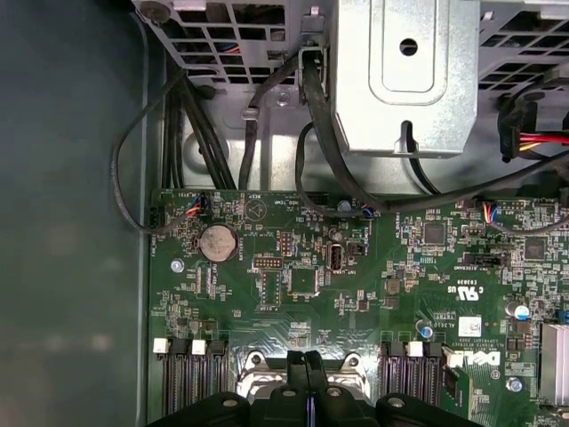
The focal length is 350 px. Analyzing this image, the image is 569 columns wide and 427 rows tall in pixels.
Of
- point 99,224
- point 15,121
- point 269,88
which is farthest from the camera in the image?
point 269,88

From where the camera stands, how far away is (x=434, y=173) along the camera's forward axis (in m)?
0.21

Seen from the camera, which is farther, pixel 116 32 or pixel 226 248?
pixel 226 248

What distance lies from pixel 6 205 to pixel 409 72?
0.435 feet

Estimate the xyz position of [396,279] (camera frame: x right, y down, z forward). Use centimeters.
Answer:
(6.3, 3.5, 20.0)

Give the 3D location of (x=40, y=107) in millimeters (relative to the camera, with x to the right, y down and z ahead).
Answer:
(-81, -37, 115)

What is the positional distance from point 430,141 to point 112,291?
153 mm

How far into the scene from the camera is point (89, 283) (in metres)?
0.15

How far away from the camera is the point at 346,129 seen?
0.389 ft

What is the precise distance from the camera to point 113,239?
0.17 meters

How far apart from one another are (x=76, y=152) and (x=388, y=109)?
0.12m

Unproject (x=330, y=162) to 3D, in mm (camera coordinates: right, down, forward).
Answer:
(17, -21, 136)

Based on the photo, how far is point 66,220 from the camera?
13.0 cm

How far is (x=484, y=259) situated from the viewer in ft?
0.63

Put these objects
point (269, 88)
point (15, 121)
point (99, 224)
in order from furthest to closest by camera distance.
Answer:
1. point (269, 88)
2. point (99, 224)
3. point (15, 121)

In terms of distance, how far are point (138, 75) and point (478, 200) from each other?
7.63 inches

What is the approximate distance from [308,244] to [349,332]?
5.6 cm

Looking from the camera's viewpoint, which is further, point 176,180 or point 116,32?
point 176,180

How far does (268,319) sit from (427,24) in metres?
0.16

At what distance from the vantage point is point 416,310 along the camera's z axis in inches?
7.90

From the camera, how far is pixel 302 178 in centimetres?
21.3

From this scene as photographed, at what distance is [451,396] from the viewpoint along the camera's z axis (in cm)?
18.3

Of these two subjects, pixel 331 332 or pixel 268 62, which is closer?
pixel 268 62
